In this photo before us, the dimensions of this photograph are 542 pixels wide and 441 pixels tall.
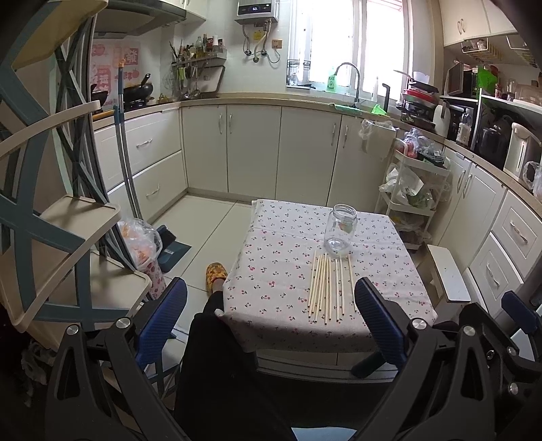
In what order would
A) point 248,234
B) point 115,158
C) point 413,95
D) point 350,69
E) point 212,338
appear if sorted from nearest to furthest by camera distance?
point 212,338 → point 248,234 → point 115,158 → point 413,95 → point 350,69

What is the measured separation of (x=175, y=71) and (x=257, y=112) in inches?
42.60

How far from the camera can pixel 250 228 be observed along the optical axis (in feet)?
2.14

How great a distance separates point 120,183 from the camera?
0.94m

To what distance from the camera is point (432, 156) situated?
2.849 feet

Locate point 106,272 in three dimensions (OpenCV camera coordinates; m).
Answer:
(-0.354, 0.112, 0.342)

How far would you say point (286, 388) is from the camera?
1.865 feet

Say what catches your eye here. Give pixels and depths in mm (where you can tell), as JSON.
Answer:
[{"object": "shelf rack", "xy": [51, 237]}, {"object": "cherry-print cloth", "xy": [271, 271], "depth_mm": 498}, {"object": "mop handle", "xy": [127, 162], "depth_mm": 703}, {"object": "empty clear glass jar", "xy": [339, 228]}, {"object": "bagged bin", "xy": [142, 244], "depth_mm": 687}]

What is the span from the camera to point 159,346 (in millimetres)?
72

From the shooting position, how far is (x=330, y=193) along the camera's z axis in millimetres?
1398

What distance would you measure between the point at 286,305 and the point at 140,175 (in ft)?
3.79

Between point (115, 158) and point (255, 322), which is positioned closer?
point (255, 322)

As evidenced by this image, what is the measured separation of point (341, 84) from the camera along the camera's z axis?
1465 millimetres

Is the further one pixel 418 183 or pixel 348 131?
pixel 348 131

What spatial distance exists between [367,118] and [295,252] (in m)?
1.00

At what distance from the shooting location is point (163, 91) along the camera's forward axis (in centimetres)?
155.0

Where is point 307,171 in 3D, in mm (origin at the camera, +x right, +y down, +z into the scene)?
(252, -328, 1360)

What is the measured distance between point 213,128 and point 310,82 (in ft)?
3.16
